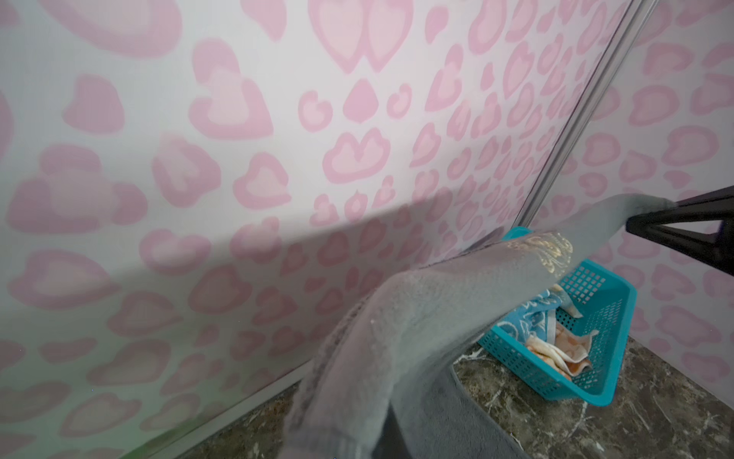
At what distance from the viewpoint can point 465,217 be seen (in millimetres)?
584

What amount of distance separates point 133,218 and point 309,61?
205mm

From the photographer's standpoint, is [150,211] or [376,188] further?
[376,188]

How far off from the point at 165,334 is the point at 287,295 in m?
0.15

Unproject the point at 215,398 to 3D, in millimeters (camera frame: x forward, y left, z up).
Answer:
(413, 227, -255)

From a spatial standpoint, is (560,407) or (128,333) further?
(560,407)

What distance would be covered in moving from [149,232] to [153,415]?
0.28 m

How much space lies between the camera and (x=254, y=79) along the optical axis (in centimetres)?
22.4

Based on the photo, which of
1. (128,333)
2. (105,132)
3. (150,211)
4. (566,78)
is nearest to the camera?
(105,132)

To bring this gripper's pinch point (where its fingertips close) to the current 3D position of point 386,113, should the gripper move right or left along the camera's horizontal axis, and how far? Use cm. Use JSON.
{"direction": "right", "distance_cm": 3.7}

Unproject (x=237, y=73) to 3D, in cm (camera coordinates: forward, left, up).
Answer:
(21.6, 10.0, 12.2)

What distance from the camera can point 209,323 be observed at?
0.33 meters

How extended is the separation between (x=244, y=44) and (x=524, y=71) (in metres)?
0.44

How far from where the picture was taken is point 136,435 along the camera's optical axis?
1.174 ft

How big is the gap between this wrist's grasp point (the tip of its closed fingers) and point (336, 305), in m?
0.39

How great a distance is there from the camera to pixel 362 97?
290mm

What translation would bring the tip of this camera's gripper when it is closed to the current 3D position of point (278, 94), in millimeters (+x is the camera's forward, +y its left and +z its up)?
(147, 73, 168)

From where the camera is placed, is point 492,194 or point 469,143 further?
point 492,194

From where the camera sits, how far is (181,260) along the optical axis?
269mm

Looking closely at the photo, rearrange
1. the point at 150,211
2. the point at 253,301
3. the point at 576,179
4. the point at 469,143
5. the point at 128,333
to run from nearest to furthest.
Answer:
the point at 150,211 → the point at 128,333 → the point at 253,301 → the point at 469,143 → the point at 576,179

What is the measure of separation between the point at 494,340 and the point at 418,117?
412mm

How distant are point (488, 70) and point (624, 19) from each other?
14.62 inches

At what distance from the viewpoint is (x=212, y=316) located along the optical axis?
0.33 m

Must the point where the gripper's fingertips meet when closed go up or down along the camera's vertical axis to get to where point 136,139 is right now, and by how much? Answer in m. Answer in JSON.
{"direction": "up", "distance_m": 0.116}

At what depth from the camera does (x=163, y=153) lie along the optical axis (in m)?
0.21

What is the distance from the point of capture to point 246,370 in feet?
1.38

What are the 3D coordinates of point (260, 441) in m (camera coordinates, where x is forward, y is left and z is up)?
(0.070, 0.026, -0.054)
